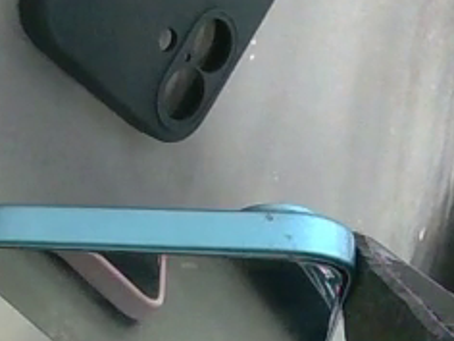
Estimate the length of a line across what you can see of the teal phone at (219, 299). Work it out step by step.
Real size ~ 6.8 cm
Edge pixels: (2, 298), (342, 300)
Size in pixels = sqrt((342 - 2)**2 + (300 - 298)**2) = 340 px
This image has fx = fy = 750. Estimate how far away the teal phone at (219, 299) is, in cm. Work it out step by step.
Depth = focal length * real size / size in pixels = 750 * 6.8 / 340 = 15.0 cm
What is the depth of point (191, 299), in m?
0.14
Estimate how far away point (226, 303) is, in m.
0.14
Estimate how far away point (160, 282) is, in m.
0.14
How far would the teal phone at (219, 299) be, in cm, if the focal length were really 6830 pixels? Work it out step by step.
Depth = focal length * real size / size in pixels = 6830 * 6.8 / 340 = 136.6 cm
